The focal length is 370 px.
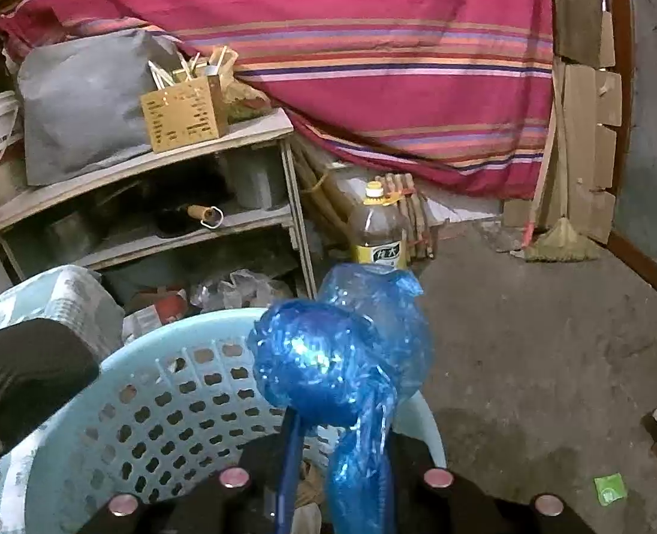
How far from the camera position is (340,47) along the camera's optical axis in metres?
0.90

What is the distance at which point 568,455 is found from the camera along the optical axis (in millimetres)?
581

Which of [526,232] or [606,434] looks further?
[526,232]

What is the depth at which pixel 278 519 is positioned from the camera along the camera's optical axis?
0.06 metres

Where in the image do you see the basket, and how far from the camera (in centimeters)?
(123, 416), 23.2 centimeters

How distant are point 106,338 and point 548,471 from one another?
2.681 feet

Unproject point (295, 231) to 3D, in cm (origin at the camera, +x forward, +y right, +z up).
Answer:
(78.6, -6.9, 7.7)

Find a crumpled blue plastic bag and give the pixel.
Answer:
[333, 368]

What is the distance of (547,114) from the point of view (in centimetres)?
112.6

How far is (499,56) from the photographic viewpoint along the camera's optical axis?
975mm

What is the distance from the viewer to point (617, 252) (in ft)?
3.68

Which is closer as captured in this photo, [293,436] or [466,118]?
[293,436]

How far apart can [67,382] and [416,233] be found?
1129 mm

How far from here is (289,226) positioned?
2.579 feet

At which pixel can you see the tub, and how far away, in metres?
[88,458], 0.194 metres

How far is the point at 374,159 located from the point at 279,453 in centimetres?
113.4

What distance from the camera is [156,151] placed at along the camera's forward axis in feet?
2.23

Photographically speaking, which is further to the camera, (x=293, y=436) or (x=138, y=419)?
(x=138, y=419)

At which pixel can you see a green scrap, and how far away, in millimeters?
(610,488), 485 millimeters

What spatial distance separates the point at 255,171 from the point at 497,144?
0.87 metres

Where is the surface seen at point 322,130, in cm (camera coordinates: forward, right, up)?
(106.8, -2.0, 41.4)
